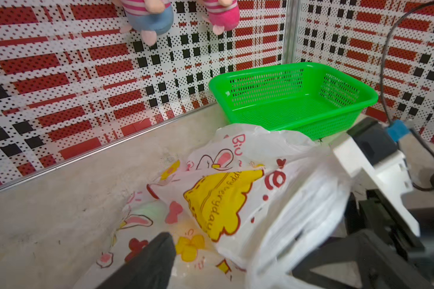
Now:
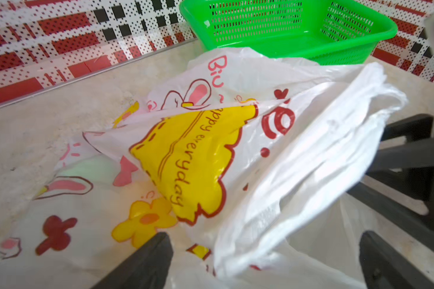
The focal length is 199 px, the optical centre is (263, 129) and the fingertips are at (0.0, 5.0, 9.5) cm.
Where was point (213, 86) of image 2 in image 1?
[235, 154]
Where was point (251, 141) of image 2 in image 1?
[257, 190]
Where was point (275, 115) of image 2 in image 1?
[273, 175]
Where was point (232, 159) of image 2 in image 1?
[245, 200]
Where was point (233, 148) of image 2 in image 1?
[246, 194]
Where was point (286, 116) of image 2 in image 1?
[280, 176]
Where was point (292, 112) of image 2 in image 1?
[284, 174]
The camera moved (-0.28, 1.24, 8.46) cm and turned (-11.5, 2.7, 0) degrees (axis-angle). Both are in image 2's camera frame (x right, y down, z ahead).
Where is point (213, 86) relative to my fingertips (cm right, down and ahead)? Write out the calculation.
Match in image 1: (235, 154)
Lens distortion: small, but non-square pixels can throw off triangulation
Estimated depth ≈ 18.9 cm
Right of the camera ≈ -4.8 cm
Down from the camera ≈ -3.8 cm
From the fingertips = (right, down, depth) - fingertips = (-4.8, -3.8, 18.9) - (0.0, 5.0, 9.5) = (-4.8, -8.8, 9.4) cm
If I closed now, would that point be between the fingertips? no
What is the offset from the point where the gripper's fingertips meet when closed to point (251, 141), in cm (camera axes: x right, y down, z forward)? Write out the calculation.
Match in image 1: (257, 190)
Lens distortion: small, but non-square pixels can throw off triangulation
Estimated depth ≈ 11.5 cm
Right of the camera = (x - centre x) · depth / focal length = (251 - 263) · 11.5 / 199 = -0.7 cm
Down from the camera = (y - centre y) · depth / focal length = (141 - 129) · 11.5 / 199 = 0.7 cm
From the fingertips = (right, down, depth) - fingertips = (-0.7, 0.7, 11.5) - (0.0, 5.0, 9.5) = (-0.7, -4.3, 2.0) cm
If I closed now, would that point be between the fingertips? no
